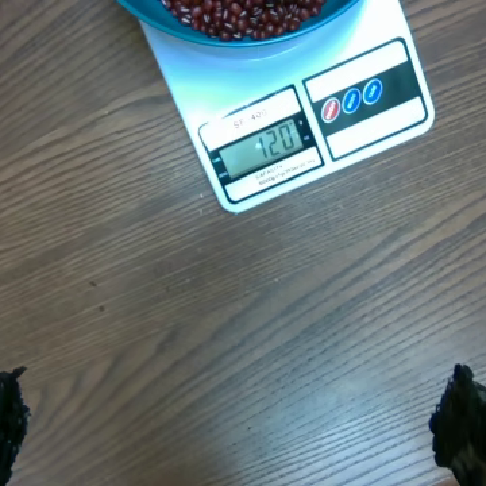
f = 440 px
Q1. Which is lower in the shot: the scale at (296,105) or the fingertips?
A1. The fingertips

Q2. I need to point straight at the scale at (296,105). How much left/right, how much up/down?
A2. 3.7 centimetres to the right; 2.8 centimetres up

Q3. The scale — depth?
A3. Around 28.1 centimetres

